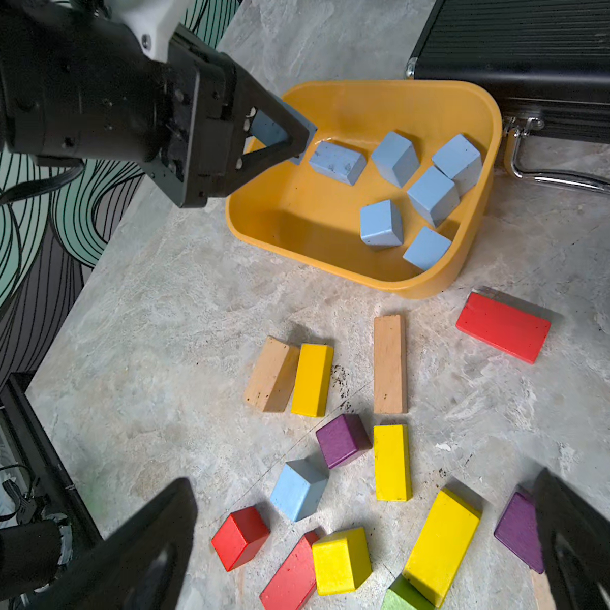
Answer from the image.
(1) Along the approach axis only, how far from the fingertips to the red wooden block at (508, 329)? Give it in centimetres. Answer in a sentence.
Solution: The approach depth from the fingertips to the red wooden block at (508, 329) is about 15.4cm.
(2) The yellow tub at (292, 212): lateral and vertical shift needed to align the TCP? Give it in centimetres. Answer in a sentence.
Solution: The alignment correction needed for the yellow tub at (292, 212) in the tool frame is 7.3cm to the left and 0.0cm up.
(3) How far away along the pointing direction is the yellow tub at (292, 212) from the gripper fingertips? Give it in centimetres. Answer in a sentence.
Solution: Counting only the direction the gripper points, the yellow tub at (292, 212) is ahead of the jaw tips by 31.7cm.
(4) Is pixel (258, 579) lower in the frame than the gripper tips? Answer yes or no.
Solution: Yes.
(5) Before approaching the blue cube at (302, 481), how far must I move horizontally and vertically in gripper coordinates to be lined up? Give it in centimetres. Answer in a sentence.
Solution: To line the gripper up with the blue cube at (302, 481) in its own frame, it should move 4.3cm to the left and 15.0cm down.
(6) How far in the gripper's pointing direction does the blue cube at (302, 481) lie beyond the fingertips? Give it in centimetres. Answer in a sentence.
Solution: In the pointing direction, the distance still to close between the jaws and the blue cube at (302, 481) is 11.8cm.
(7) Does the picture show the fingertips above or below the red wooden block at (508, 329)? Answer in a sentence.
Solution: The fingertips appear below the red wooden block at (508, 329) in the picture.
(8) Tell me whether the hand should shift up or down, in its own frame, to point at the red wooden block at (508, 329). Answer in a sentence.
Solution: For pointing at the red wooden block at (508, 329), the required vertical shift in the gripper frame is down.
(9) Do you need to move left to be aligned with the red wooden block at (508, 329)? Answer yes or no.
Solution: no
